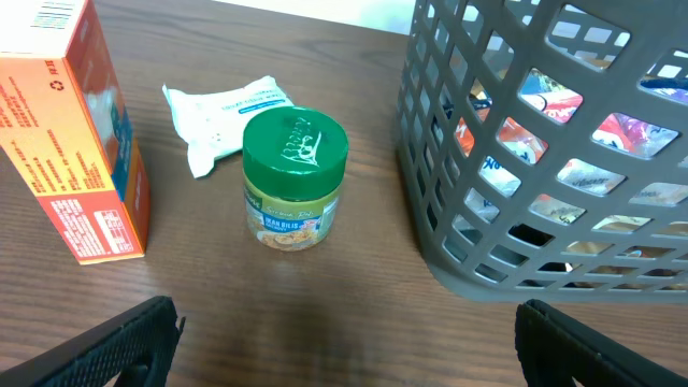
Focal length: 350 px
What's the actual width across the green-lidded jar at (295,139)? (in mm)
60 millimeters.
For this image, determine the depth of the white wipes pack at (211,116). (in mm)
288 millimeters.
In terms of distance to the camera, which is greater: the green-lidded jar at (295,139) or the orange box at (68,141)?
The green-lidded jar.
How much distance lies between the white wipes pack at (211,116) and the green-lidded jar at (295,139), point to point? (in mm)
114 millimeters.
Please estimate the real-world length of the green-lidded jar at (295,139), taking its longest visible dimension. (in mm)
99 millimeters.
